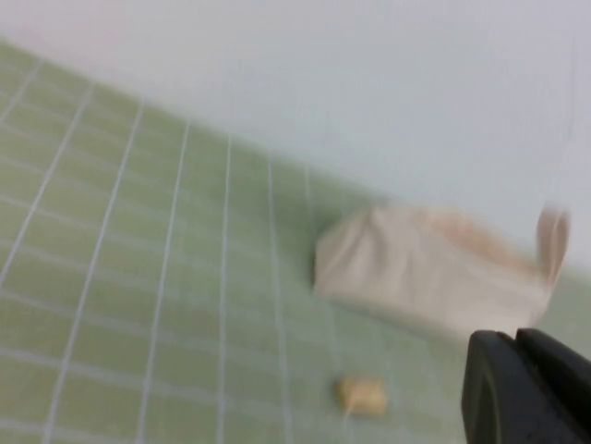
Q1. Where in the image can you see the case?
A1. <425, 267>

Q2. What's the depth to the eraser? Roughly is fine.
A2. Approx. 16 in.

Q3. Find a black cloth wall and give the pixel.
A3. Not found.

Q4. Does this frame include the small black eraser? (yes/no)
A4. No.

